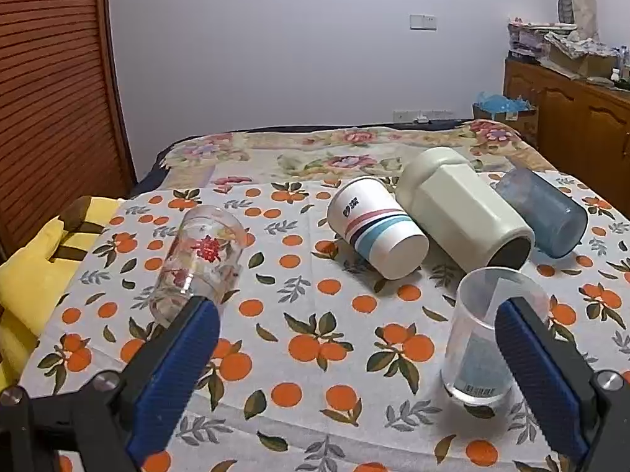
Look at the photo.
**Question:** is the white cup @ x=367, y=217 too wide for a gripper opening of 7.2 centimetres?
**Answer:** no

**Question:** Seen from the wrist camera, is moving the labelled cup @ x=477, y=376 toward the white cup @ x=367, y=217 a move to the right or to the left?
**Answer:** left

**Question:** which way does the yellow plush need to move to get to the labelled cup @ x=477, y=376? left or right?
**Answer:** right

**Question:** Consider the orange-print cloth @ x=322, y=461. Is the labelled cup @ x=477, y=376 to its right or its left in the image?
**Answer:** right

**Question:** in the photo, does the labelled cup @ x=477, y=376 have to go down or up to get to the white cup @ x=367, y=217?
**Answer:** up

**Question:** Does the yellow plush lie closer to the camera than the orange-print cloth @ x=322, y=461, or farther from it?
**Answer:** farther

**Question:** Suppose the white cup @ x=367, y=217 doesn't move. Would the labelled cup @ x=477, y=376 have to travel farther from the camera or closer to the camera to reach it?
**Answer:** farther

**Question:** Is the orange-print cloth @ x=322, y=461 located up or down from the yellow plush, as seen in the picture?
**Answer:** down

